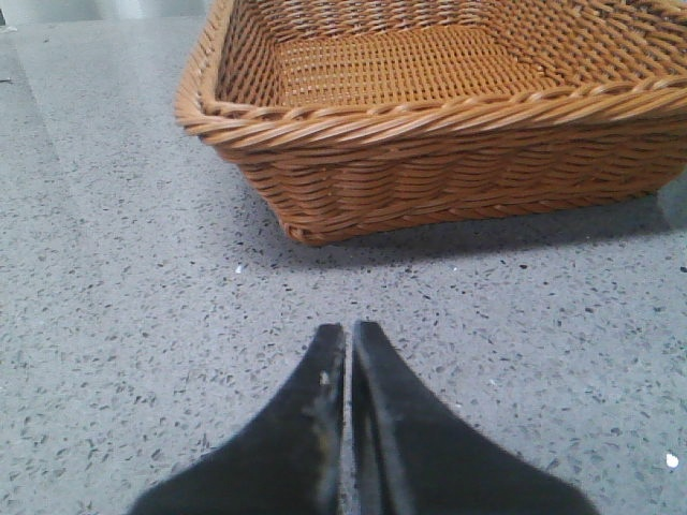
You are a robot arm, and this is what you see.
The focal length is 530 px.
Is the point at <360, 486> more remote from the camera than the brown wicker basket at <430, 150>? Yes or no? no
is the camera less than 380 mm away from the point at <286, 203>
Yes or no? yes
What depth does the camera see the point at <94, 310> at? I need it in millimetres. 196 mm.
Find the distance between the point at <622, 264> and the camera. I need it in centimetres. About 20.3 cm.
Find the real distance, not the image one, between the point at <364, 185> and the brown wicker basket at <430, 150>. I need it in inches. Close to 1.1 in.
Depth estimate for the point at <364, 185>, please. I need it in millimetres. That's 195 mm.
